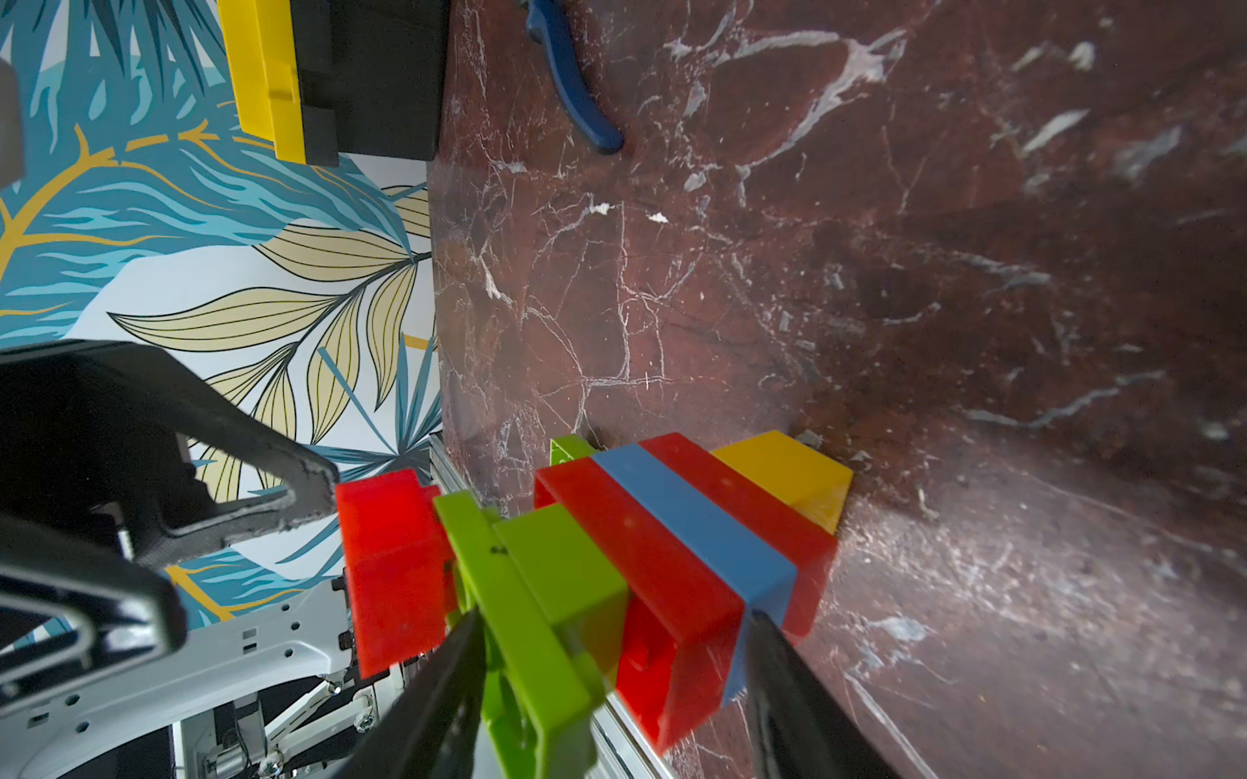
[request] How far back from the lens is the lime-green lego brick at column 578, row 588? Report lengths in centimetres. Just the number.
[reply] 9.1
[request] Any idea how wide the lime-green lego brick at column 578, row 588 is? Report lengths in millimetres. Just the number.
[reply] 18
